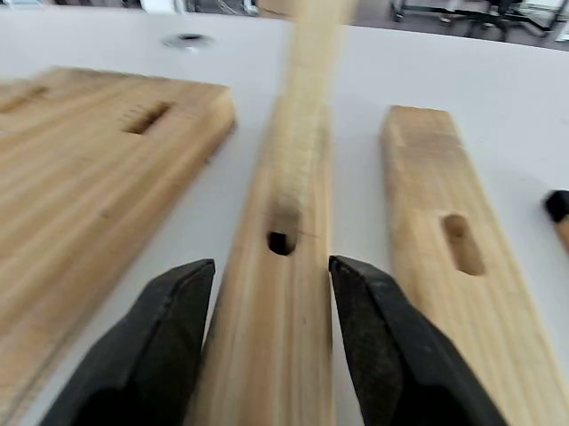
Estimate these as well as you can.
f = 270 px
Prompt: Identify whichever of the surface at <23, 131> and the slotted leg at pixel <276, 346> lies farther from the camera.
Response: surface at <23, 131>

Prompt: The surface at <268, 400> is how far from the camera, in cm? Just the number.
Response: 7.5

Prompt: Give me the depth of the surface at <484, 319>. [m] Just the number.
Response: 0.093

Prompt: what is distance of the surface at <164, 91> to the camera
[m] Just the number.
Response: 0.181

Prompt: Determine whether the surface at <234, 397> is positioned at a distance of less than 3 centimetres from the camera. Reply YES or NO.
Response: NO

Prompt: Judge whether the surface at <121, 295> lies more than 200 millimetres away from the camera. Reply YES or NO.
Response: NO

